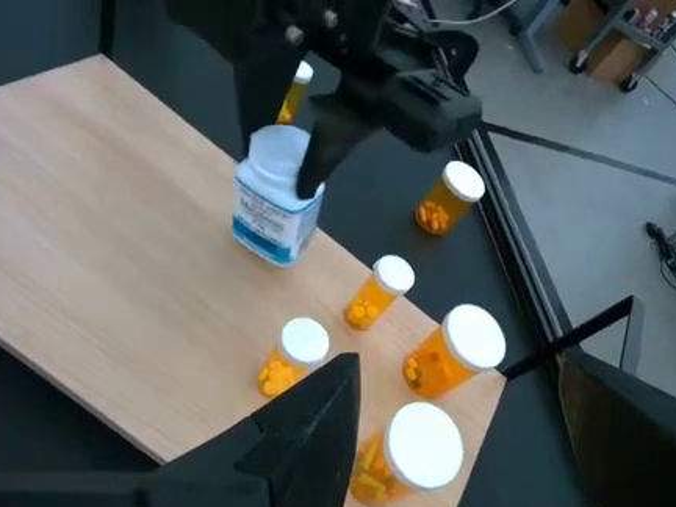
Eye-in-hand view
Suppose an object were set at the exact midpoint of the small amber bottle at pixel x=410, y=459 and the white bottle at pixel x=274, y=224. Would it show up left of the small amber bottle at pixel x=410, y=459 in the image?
yes
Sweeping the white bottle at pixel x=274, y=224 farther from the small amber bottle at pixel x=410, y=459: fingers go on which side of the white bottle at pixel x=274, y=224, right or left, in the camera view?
right
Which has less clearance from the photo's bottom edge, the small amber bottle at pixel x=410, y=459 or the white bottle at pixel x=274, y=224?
the small amber bottle
